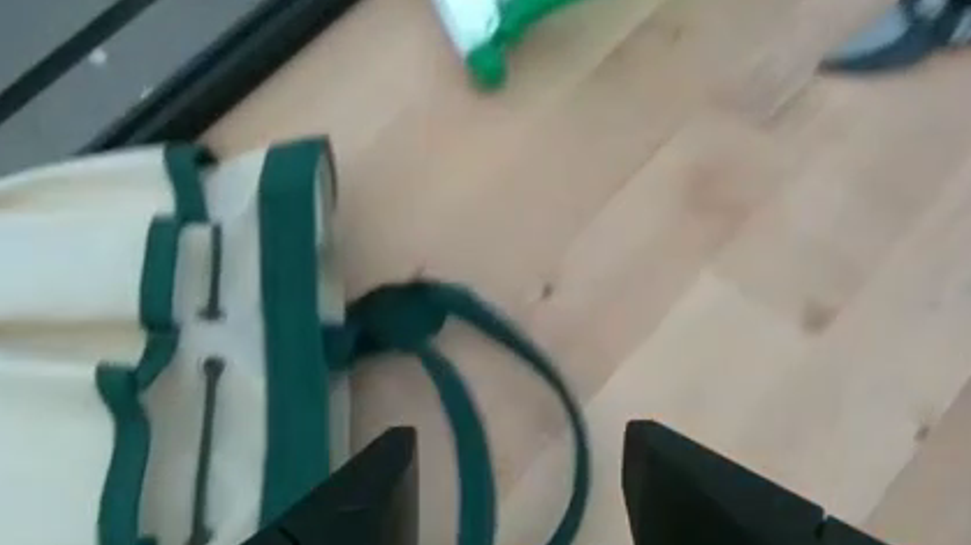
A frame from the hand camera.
The gripper lines up with the bag located at (93,342) by moving to the left.
The horizontal direction the green spray bottle must move in the image to reach the bag located at (93,342) is left.
In distance from the camera, the bag located at (93,342) compared with the green spray bottle is closer.
Looking at the image, the green spray bottle is positioned relative to the bag located at (93,342) in this vertical direction: up.
